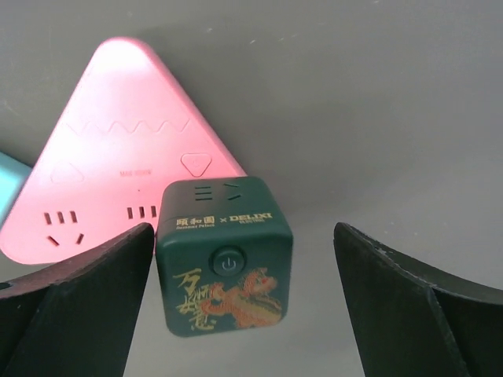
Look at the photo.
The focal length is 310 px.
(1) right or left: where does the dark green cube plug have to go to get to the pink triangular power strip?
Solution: Left.
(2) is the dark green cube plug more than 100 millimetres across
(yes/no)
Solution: No.
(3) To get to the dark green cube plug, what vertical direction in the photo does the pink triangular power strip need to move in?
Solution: Down.
